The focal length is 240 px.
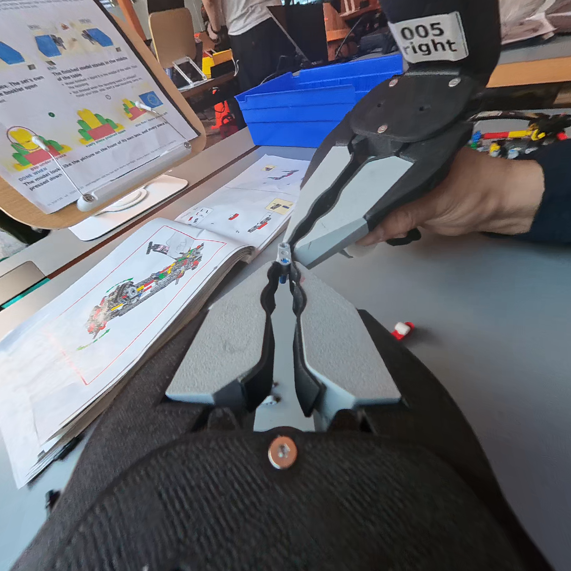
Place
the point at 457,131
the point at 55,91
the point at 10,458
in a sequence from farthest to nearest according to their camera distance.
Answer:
1. the point at 55,91
2. the point at 10,458
3. the point at 457,131

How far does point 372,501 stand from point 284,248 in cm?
12.4

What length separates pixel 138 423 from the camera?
58 millimetres

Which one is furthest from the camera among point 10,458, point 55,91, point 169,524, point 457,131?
point 55,91

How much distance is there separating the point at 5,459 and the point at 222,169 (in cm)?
52.9

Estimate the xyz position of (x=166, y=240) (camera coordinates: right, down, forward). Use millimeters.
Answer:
(-164, -62, 331)

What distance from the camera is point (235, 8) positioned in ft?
4.106

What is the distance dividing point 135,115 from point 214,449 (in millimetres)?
522

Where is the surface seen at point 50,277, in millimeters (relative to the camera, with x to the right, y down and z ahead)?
(-364, -12, 370)

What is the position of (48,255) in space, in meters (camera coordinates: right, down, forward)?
(-0.405, -0.052, 0.410)

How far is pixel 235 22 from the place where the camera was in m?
1.303

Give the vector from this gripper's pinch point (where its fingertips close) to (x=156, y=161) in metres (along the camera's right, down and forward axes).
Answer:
(-0.211, -0.189, 0.241)

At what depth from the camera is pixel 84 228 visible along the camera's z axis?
1.460 feet

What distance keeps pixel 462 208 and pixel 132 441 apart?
0.737ft

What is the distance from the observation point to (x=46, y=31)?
335 mm

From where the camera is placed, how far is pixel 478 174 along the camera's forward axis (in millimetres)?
170

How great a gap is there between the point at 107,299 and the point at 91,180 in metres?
0.193

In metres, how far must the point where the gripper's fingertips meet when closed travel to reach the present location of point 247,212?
0.232

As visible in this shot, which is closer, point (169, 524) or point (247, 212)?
point (169, 524)

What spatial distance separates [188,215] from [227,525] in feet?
1.346

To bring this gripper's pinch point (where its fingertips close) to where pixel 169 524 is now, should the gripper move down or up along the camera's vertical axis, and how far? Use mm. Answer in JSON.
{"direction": "down", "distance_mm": 56}

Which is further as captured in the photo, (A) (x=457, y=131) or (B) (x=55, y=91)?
(B) (x=55, y=91)

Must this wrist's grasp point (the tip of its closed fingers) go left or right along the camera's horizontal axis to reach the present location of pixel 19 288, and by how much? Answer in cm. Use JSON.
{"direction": "left", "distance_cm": 39.4}

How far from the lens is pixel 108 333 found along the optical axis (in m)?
0.245

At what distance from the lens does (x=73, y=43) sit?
0.352m

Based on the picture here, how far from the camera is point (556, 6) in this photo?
0.559 metres

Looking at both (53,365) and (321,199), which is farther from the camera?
(53,365)
